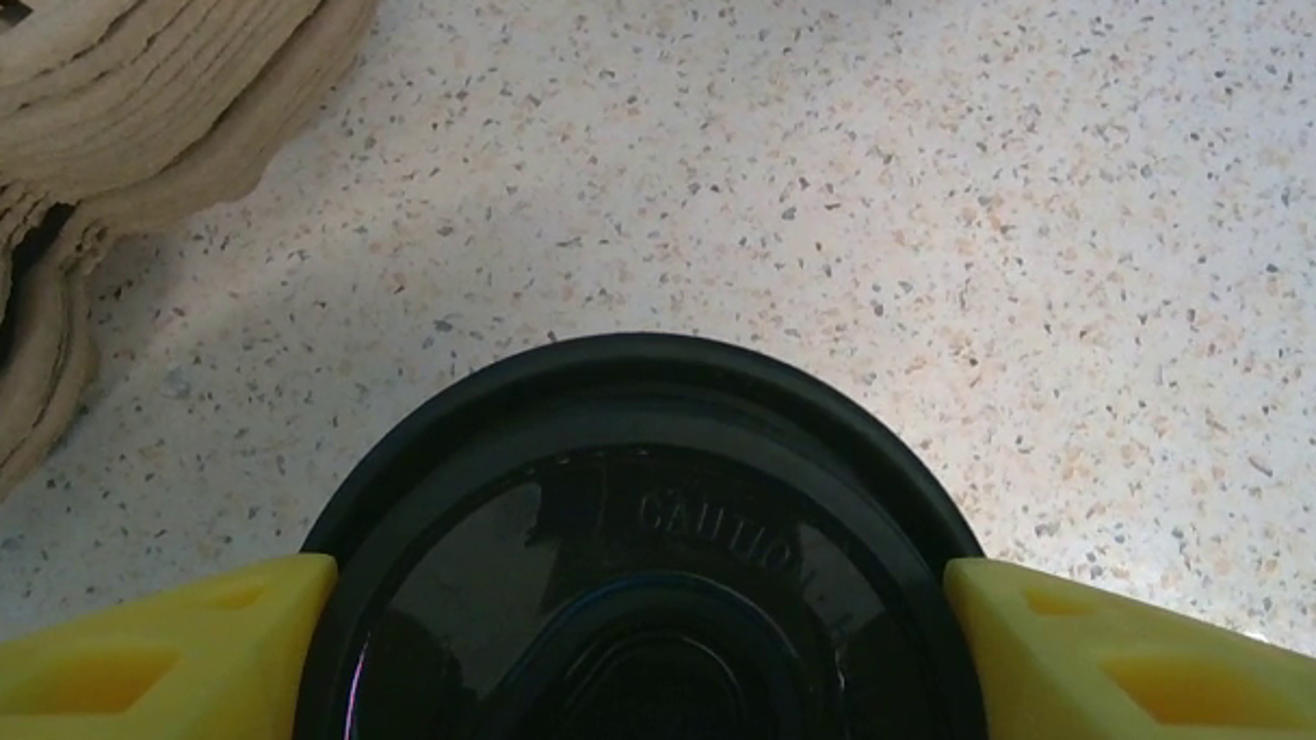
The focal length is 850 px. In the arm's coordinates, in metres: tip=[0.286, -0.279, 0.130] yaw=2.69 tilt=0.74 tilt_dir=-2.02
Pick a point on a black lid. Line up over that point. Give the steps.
Black lid: at (639, 559)
Going straight down, the gripper lands at: (638, 602)
Gap right in the image ≈ 0.000 m
Gap up in the image ≈ 0.004 m
Image right, in the arm's axes = (cos(yaw), sin(yaw)) = (cos(2.69), sin(2.69)) = (-0.900, 0.436)
Image up, in the arm's axes = (-sin(yaw), cos(yaw)) = (-0.436, -0.900)
Move = gap right × image right + gap up × image up = 0.000 × (-0.900, 0.436) + 0.004 × (-0.436, -0.900) = (-0.002, -0.004) m
New position = tip + move = (0.286, -0.279) + (-0.002, -0.004) = (0.284, -0.283) m
Distance to move = √((-0.002)² + (-0.004)²) = 0.004 m
Already lined up (within 0.02 m)? 0.004 < 0.02, so yes
